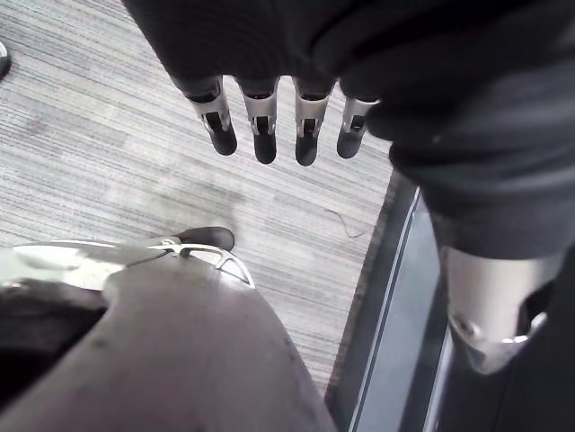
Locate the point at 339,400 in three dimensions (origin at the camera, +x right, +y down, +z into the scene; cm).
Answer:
(9.4, 37.7, 58.7)

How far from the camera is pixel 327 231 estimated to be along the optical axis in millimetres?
641

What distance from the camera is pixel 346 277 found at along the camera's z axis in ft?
2.118

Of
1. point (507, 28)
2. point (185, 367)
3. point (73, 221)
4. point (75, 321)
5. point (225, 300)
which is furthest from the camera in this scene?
point (73, 221)

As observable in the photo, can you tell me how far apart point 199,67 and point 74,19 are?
69.3 centimetres

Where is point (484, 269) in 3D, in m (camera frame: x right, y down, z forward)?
(0.052, 0.013, 0.076)

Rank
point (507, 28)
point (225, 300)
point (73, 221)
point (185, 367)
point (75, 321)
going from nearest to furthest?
1. point (507, 28)
2. point (185, 367)
3. point (75, 321)
4. point (225, 300)
5. point (73, 221)

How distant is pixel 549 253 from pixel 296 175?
1.893 feet

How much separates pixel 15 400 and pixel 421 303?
0.587 m

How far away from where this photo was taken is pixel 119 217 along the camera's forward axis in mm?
540

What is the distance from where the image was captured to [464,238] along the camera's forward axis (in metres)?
0.073

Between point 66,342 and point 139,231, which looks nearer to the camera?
point 66,342

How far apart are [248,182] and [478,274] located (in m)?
0.558

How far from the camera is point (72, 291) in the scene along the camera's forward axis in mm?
129

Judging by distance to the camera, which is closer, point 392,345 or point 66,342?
point 66,342

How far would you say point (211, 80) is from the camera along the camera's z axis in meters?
0.106

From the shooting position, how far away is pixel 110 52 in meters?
0.546

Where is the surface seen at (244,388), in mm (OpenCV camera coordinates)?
(-17, 55, 92)

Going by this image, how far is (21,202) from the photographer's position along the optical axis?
50.3cm

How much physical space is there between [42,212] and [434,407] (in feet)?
2.755

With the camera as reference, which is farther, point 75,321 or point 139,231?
point 139,231

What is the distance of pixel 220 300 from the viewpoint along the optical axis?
0.153 m

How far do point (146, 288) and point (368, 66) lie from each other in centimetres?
14.3
